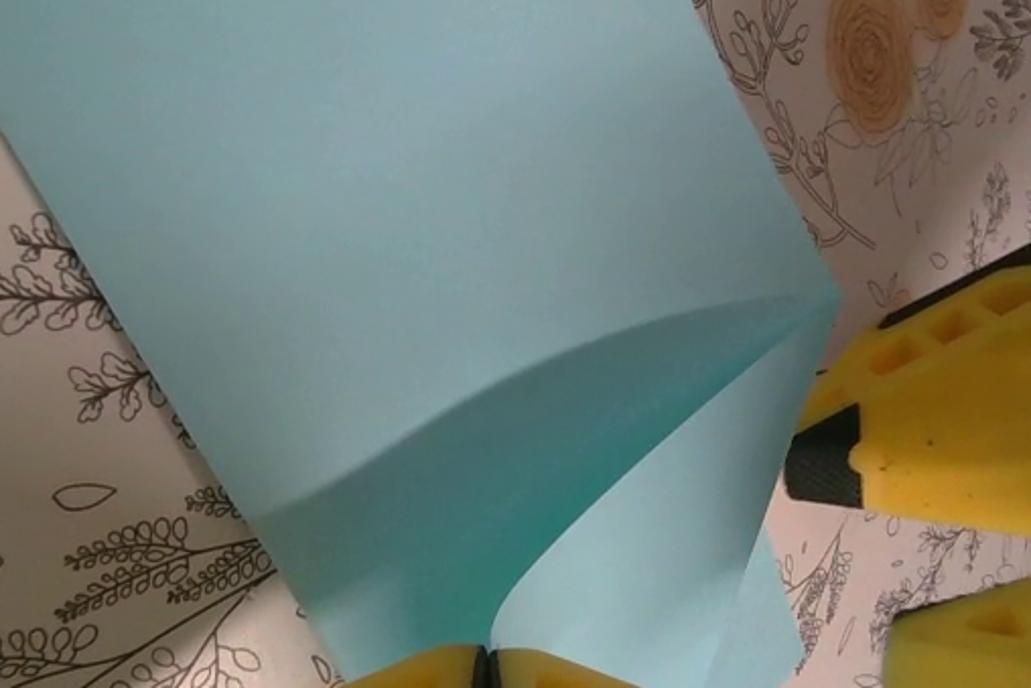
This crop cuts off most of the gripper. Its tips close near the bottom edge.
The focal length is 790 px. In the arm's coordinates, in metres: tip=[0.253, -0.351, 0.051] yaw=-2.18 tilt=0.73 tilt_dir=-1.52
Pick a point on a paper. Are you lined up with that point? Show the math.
Paper: pixel (419, 197)
Where the gripper would land, going straight down: (361, 614)
Error right in the image ≈ 0.010 m
Error up in the image ≈ 0.064 m
Image right, in the arm's axes = (cos(yaw), sin(yaw)) = (cos(-2.18), sin(-2.18)) = (-0.572, -0.820)
Image up, in the arm's axes = (-sin(yaw), cos(yaw)) = (0.820, -0.572)
Move = error right × image right + error up × image up = 0.010 × (-0.572, -0.820) + 0.064 × (0.820, -0.572) = (0.047, -0.045) m
Target = tip + move = (0.253, -0.351) + (0.047, -0.045) = (0.300, -0.396) m
Distance to move = √(0.047² + (-0.045)²) = 0.065 m
Lined up (within 0.02 m)? 0.065 ≥ 0.02, so no
